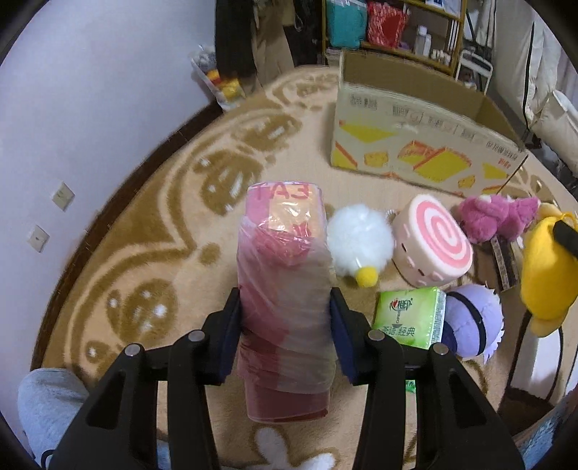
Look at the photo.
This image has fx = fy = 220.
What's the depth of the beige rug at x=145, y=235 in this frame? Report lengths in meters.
0.232 m.
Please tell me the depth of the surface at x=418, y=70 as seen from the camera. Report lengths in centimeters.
20.9 cm.
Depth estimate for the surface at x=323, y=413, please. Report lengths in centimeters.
8.5 cm.
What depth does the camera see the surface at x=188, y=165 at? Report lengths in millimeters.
287 mm.
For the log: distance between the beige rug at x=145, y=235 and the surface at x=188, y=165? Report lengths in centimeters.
11.8 cm.
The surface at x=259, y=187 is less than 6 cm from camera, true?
Nope.
